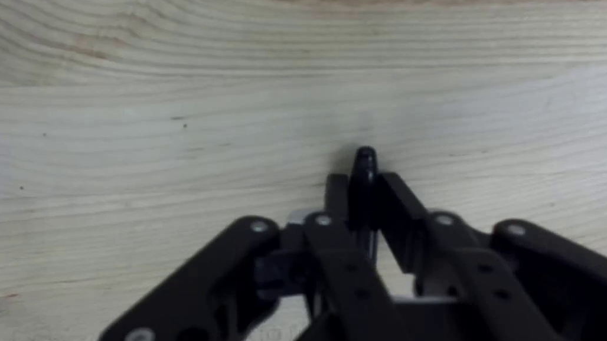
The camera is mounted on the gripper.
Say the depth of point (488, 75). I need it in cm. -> around 16.2 centimeters
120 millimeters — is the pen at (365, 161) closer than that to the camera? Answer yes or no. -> no
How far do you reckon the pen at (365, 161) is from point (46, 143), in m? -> around 0.118 meters
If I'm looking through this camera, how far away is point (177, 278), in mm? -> around 99 millimeters
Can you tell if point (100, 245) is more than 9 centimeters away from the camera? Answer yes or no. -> yes
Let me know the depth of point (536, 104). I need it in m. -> around 0.167 meters
